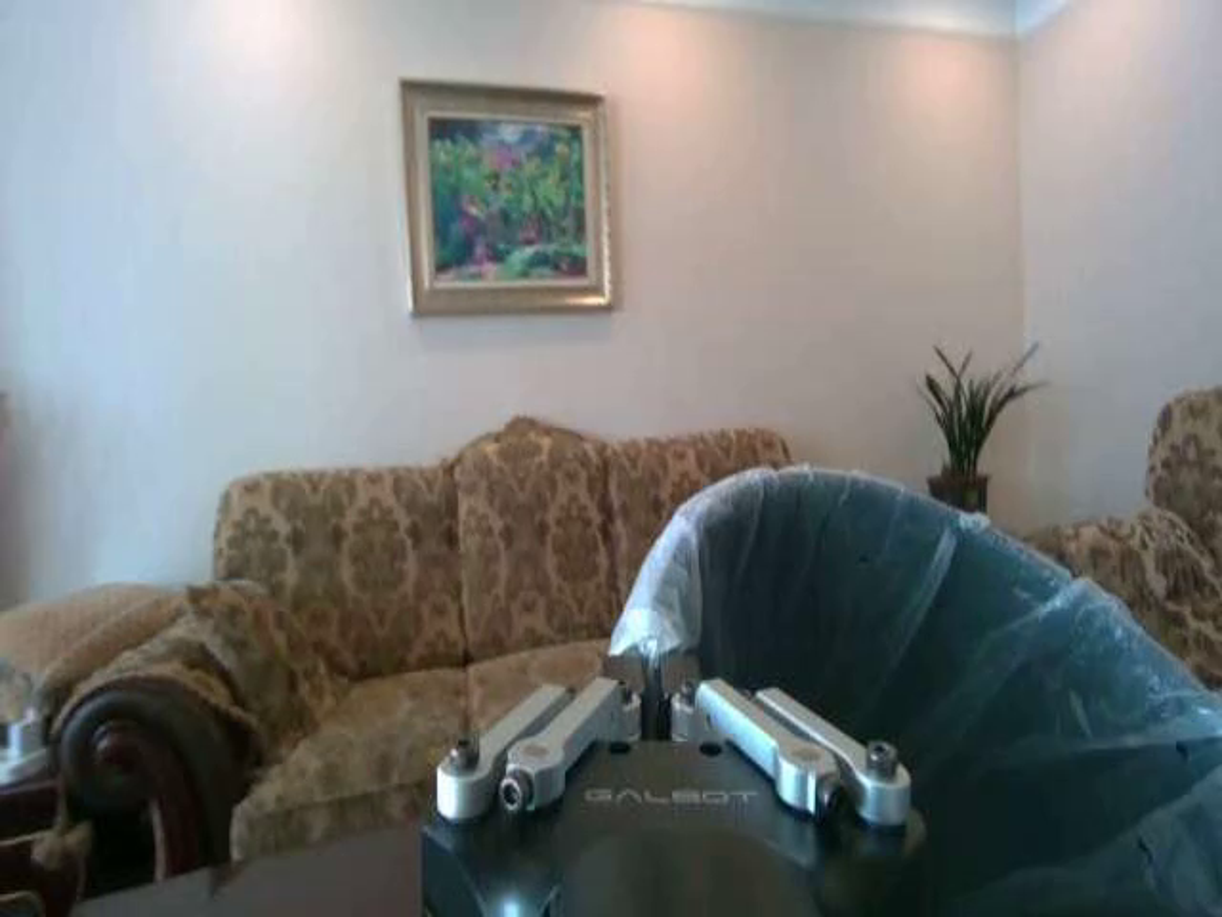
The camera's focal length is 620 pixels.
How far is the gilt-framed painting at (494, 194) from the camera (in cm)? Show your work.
Real size ~ 77.3 cm
Opposite edges: (407, 198), (605, 191)
Size in the image = sqrt((605 - 407)**2 + (198 - 191)**2) = 198 px
Distance from the camera = focal length * real size / size in the image = 620 * 77.3 / 198 = 242.1 cm
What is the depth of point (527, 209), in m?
2.453
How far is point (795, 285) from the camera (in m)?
2.830
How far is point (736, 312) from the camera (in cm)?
274.3
